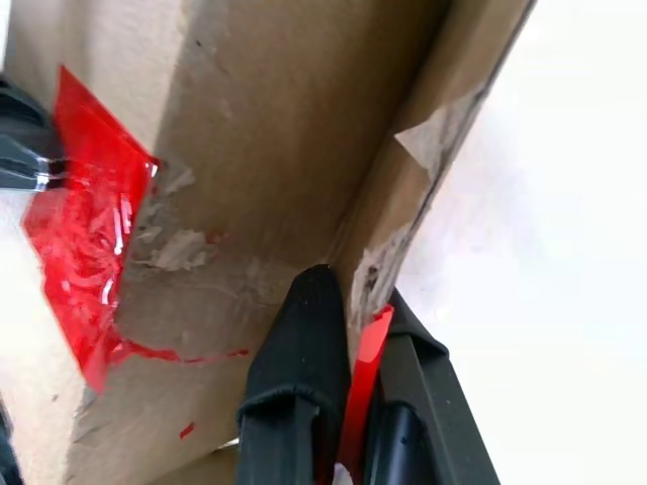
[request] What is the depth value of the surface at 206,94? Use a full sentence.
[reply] The surface at 206,94 sits 6.3cm from the camera.
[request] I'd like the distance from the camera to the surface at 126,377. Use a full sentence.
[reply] Along the camera's viewing axis, the surface at 126,377 is 8.8cm out.
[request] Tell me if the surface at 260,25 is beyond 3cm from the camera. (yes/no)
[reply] Yes.
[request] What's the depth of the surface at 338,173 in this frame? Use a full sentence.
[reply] The depth of the surface at 338,173 is 8.6cm.
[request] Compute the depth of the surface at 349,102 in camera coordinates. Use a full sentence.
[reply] The surface at 349,102 sits 7.7cm from the camera.
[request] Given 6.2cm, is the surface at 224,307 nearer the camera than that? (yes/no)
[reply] No.
